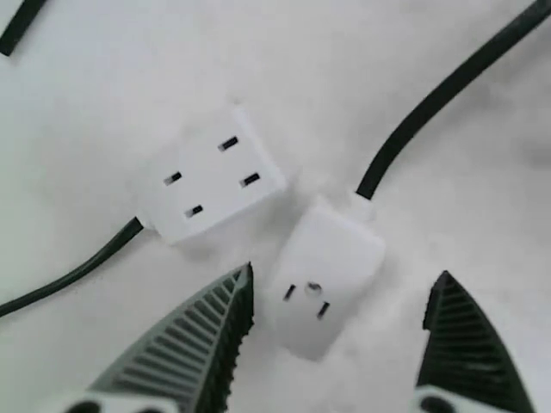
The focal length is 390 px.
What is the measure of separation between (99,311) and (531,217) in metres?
0.156

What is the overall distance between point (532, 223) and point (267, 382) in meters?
0.109

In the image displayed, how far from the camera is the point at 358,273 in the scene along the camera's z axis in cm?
11.8

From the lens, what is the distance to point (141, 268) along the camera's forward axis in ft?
0.483

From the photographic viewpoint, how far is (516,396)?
7.4 cm

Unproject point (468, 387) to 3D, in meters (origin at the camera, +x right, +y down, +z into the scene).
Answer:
(0.040, 0.037, 0.078)

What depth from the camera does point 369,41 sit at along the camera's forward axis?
109 millimetres

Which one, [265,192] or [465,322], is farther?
[265,192]

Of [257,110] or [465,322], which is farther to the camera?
[257,110]

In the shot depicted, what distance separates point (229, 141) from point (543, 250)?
0.102 m

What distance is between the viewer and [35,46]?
12.4 centimetres

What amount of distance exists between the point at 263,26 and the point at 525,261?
108 mm

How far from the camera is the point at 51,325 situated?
16.4cm

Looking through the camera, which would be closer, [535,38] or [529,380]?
[535,38]

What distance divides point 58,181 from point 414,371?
0.144m

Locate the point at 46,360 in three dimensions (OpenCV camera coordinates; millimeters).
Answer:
(-96, 70, 171)

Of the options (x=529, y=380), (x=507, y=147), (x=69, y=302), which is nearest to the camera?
(x=507, y=147)

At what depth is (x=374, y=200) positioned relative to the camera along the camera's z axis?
0.407 ft

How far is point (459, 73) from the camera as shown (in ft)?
0.356

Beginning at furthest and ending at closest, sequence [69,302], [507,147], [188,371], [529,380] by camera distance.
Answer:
[69,302] > [529,380] > [507,147] > [188,371]

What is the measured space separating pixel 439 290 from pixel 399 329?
0.036m

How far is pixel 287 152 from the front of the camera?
12.3cm

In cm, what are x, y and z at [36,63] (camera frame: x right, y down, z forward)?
(-7.3, -4.4, 12.5)
